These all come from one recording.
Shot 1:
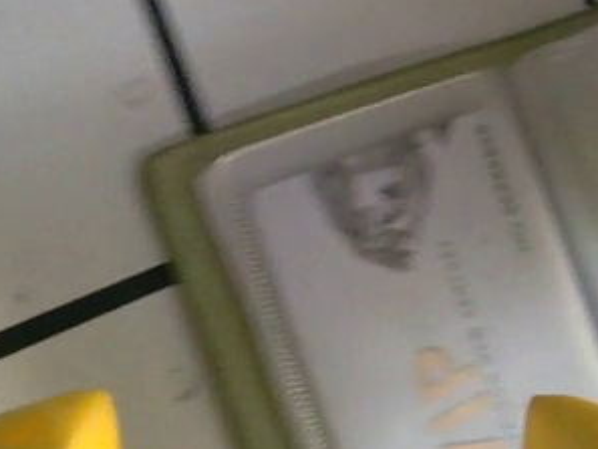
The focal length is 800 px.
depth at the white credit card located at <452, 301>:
14.3 centimetres
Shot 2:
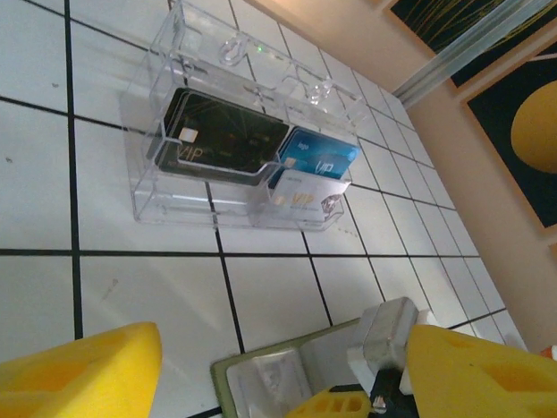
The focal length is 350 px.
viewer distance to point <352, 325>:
32.3 centimetres
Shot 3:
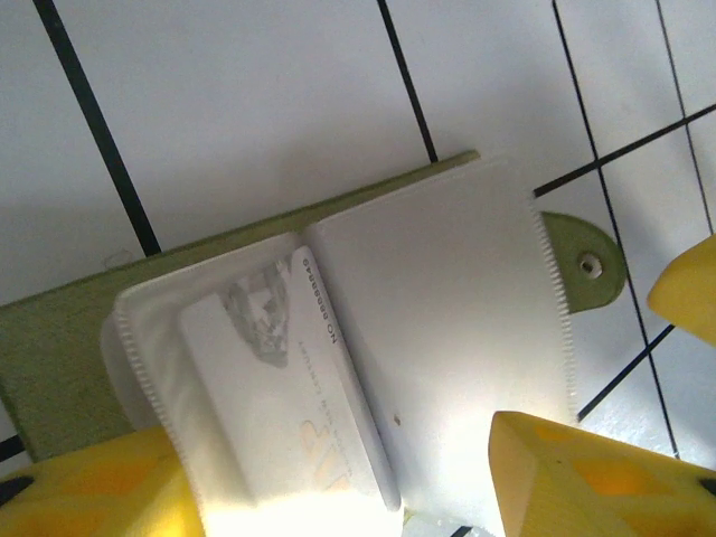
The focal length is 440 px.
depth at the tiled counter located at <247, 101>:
12.6 centimetres
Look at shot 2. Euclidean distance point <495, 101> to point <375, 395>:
78.6 centimetres
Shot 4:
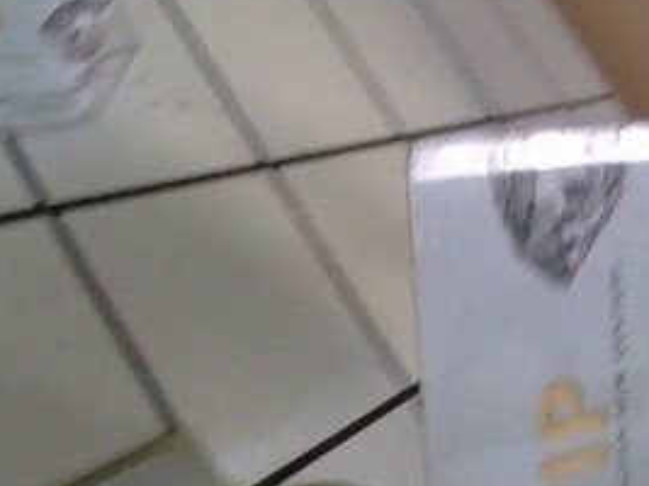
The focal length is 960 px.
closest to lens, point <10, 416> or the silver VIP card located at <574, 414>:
The silver VIP card located at <574, 414>
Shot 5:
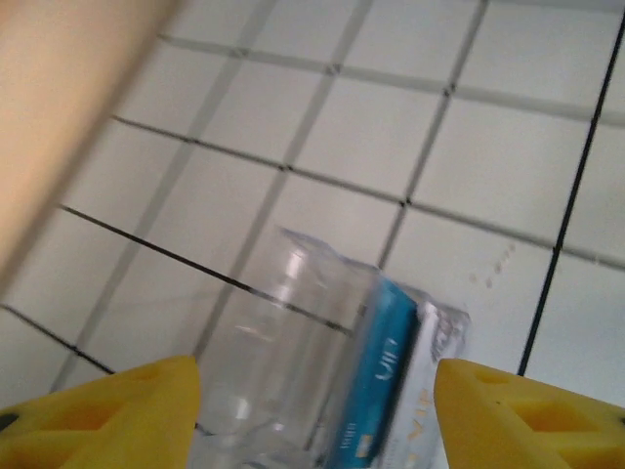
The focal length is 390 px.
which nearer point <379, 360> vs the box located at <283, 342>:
Point <379, 360>
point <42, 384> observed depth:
30.4 centimetres
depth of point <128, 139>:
36.7 centimetres
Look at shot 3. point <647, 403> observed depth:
22.2 centimetres
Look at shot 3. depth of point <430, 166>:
15.7 centimetres
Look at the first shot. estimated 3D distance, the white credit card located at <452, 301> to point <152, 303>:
5.2 centimetres
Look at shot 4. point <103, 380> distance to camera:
27.0 centimetres
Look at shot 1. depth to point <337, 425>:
13.3 centimetres
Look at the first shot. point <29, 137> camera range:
12.5 centimetres
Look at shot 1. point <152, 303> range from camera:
13.1 centimetres
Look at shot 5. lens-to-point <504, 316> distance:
23.7 centimetres
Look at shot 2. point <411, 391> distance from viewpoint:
13.1 centimetres
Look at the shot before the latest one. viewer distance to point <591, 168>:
13.4 centimetres
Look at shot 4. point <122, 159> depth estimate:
32.0 centimetres
